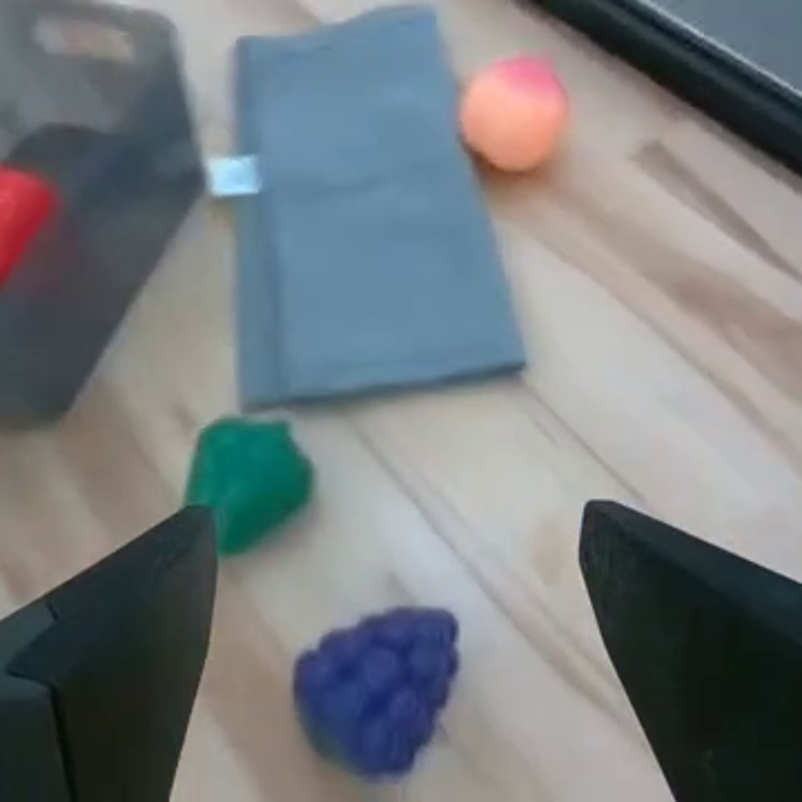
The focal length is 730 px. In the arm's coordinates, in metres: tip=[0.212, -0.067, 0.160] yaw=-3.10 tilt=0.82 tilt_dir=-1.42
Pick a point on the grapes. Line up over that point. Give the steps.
Grapes: pixel (377, 685)
Spot straight below the gripper: (416, 651)
Offset right in the image ≈ -0.013 m
Offset up in the image ≈ -0.010 m
Image right, in the arm's axes = (cos(yaw), sin(yaw)) = (cos(-3.10), sin(-3.10)) = (-0.999, -0.042)
Image up, in the arm's axes = (-sin(yaw), cos(yaw)) = (0.042, -0.999)
Move = offset right × image right + offset up × image up = -0.013 × (-0.999, -0.042) + (-0.010) × (0.042, -0.999) = (0.013, 0.011) m
New position = tip + move = (0.212, -0.067) + (0.013, 0.011) = (0.225, -0.056) m
Distance to move = √(0.013² + 0.011²) = 0.017 m
Lined up before the move (within 0.02 m)? 0.017 < 0.02, so yes
